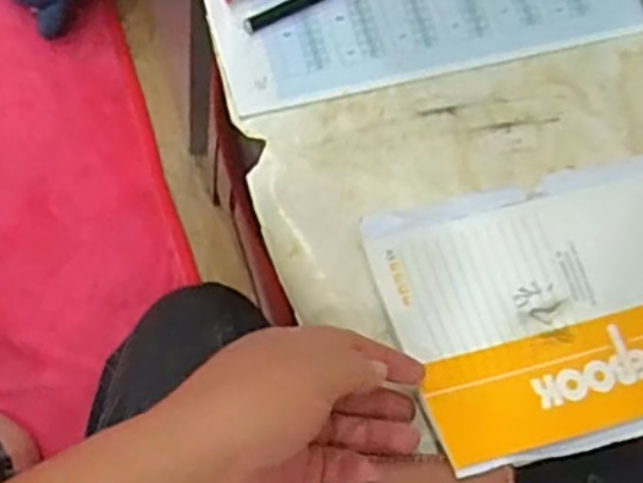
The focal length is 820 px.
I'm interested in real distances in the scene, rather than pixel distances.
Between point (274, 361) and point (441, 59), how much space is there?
0.260 meters

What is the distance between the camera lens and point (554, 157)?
0.513 meters

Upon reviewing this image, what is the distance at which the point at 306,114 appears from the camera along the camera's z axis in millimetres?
498

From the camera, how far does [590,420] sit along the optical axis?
1.491 ft

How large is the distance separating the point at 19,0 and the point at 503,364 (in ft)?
3.048

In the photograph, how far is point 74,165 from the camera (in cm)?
107.3

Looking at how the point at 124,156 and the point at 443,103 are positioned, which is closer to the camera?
the point at 443,103

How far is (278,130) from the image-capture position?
49.4cm

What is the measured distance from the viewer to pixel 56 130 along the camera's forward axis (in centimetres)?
108.1

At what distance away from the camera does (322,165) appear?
49.1cm

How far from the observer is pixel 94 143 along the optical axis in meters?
1.081

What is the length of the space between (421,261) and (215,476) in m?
0.208

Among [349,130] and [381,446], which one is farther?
[349,130]

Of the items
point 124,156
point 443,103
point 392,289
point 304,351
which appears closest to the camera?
point 304,351

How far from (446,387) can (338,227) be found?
0.111 m

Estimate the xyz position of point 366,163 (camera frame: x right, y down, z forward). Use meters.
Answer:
(0.027, -0.046, 0.495)

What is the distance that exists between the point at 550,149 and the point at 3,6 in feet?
2.902

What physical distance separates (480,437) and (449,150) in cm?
17.5

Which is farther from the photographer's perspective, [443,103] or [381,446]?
[443,103]

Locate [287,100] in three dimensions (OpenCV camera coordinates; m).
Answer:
(-0.021, -0.085, 0.499)

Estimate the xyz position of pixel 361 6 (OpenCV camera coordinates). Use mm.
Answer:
(24, -146, 523)

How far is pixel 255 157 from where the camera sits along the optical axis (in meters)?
0.492

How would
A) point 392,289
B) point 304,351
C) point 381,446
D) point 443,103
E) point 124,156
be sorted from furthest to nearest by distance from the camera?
1. point 124,156
2. point 443,103
3. point 392,289
4. point 381,446
5. point 304,351
